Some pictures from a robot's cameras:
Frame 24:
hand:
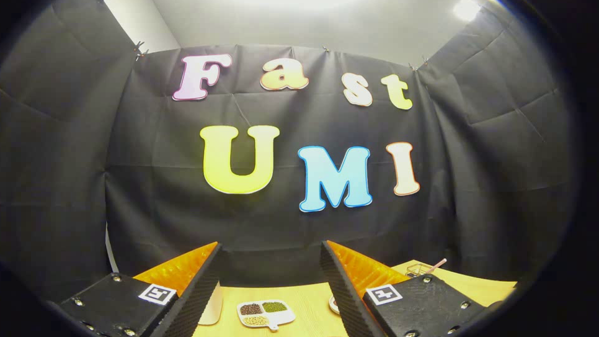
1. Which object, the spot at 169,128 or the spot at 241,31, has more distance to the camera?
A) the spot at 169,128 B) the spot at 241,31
B
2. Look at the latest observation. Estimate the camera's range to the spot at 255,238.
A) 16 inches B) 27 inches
B
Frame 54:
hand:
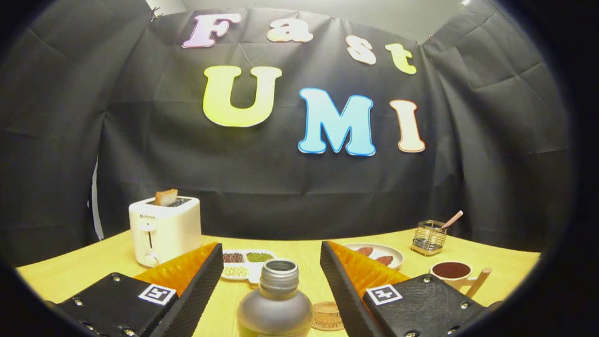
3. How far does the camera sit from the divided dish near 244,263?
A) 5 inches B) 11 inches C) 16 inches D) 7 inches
C
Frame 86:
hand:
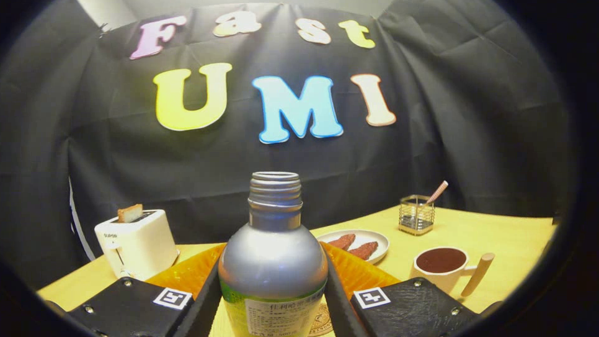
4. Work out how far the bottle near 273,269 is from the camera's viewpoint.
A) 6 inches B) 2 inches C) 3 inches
C
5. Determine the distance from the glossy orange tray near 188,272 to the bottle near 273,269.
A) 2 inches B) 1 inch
A
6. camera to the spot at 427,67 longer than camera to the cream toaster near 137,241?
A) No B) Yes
B
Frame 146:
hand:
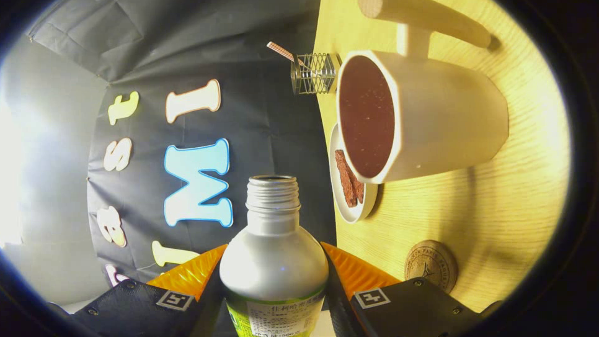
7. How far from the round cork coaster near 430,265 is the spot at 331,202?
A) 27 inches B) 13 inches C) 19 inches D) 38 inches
C
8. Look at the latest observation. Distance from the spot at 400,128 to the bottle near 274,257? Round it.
3 inches
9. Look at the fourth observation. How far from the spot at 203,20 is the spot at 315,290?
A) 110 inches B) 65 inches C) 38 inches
C
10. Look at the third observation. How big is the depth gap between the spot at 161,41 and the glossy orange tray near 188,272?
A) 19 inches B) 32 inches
A
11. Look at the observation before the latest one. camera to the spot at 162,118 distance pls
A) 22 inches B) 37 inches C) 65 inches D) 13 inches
A
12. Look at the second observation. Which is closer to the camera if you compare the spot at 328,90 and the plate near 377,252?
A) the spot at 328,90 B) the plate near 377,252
B
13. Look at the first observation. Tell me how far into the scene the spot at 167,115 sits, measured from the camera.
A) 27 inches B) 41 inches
A
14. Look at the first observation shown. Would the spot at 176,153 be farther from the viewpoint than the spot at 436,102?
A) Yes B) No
B
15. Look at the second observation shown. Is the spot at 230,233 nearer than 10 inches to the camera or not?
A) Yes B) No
B
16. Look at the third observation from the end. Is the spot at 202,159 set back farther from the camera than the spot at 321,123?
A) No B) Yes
A
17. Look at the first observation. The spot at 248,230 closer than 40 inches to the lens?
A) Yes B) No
A
